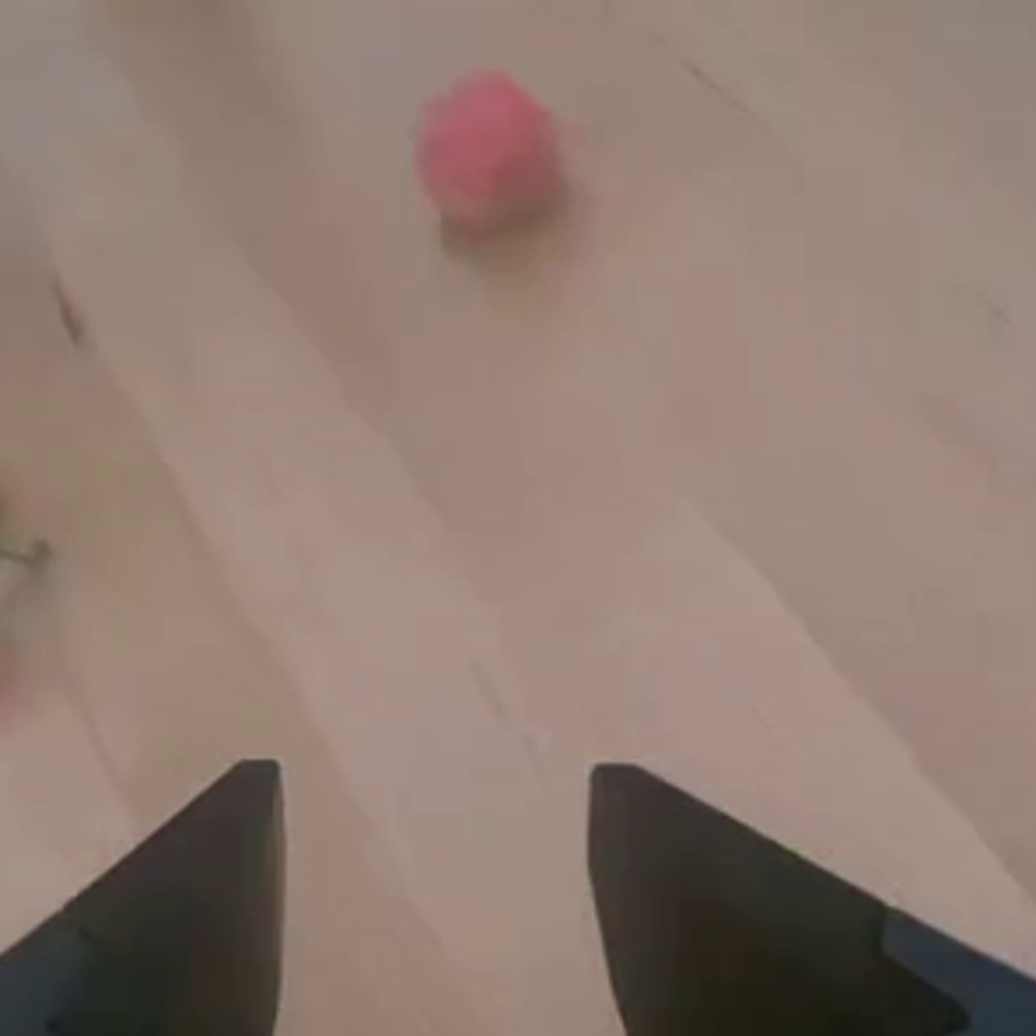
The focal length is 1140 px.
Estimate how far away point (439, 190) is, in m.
0.267
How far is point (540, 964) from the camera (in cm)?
21.8
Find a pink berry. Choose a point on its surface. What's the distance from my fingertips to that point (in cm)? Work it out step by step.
Where the fingertips would meet: at (471, 828), depth: about 10.9 cm
Pink berry: at (484, 134), depth: about 25.7 cm
Ahead = object depth - fingertip depth = 25.7 - 10.9 = 14.8 cm
Right of the fingertips: about 1.7 cm
Down from the fingertips: about -13.2 cm
Total distance = sqrt(ahead^2 + right^2 + down^2) = sqrt(14.8^2 + 1.7^2 + (-13.2)^2) = 19.9 cm
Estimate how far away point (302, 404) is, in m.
0.279
